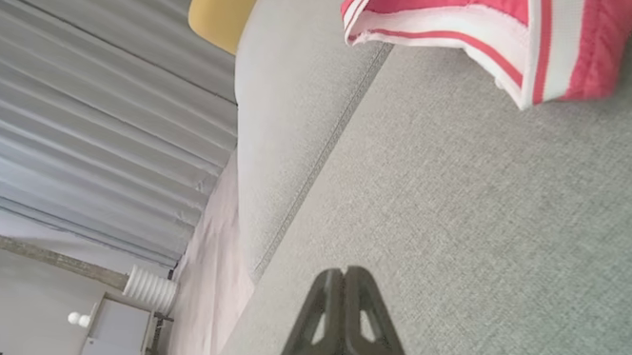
The distance between the lens and pixel <458, 89> is 10.4 inches.
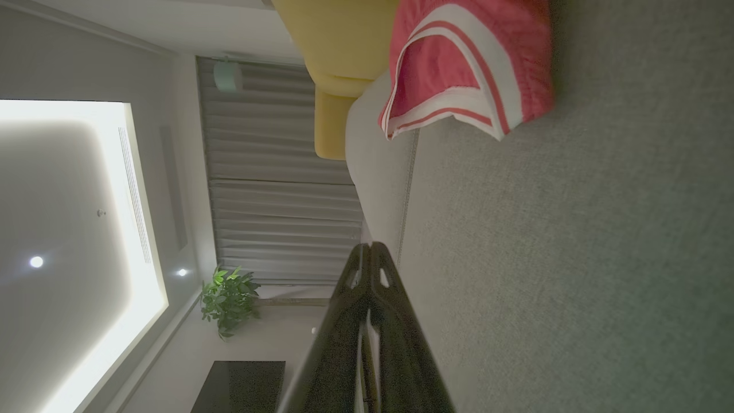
The distance between the lens and pixel <676, 127> is 3.7 inches.
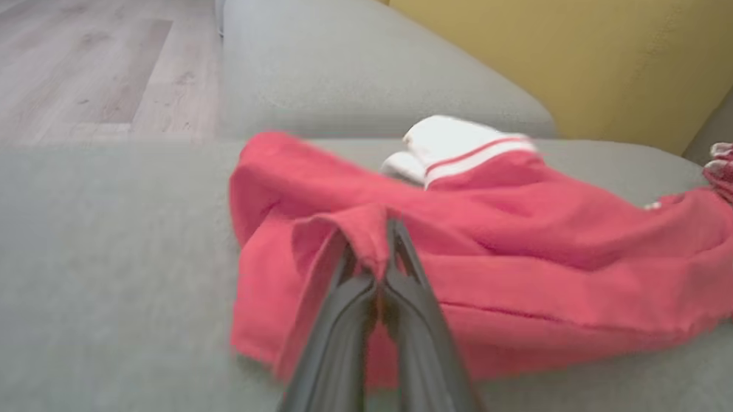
The distance between the lens and pixel <191, 328> is 6.2 inches.
